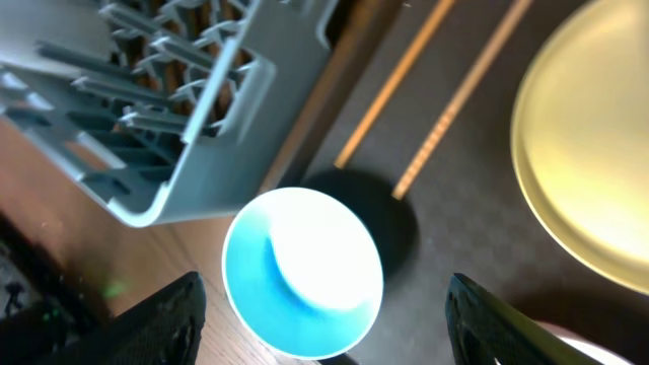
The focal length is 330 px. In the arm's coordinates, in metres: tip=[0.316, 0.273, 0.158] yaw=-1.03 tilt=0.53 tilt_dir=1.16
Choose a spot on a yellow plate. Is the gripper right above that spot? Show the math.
Yellow plate: pixel (580, 126)
Where the gripper would land: (392, 226)
Offset right in the image ≈ 0.118 m
Offset up in the image ≈ 0.069 m
Image right, in the arm's axes = (cos(yaw), sin(yaw)) = (cos(-1.03), sin(-1.03)) = (0.515, -0.857)
Image up, in the arm's axes = (-sin(yaw), cos(yaw)) = (0.857, 0.515)
Move = offset right · image right + offset up · image up = 0.118 · (0.515, -0.857) + 0.069 · (0.857, 0.515) = (0.120, -0.066) m
Goal = tip + move = (0.316, 0.273) + (0.120, -0.066) = (0.436, 0.207) m
Length of the move = √(0.120² + (-0.066)²) = 0.137 m
Lined up (within 0.02 m)? 0.137 ≥ 0.02, so no
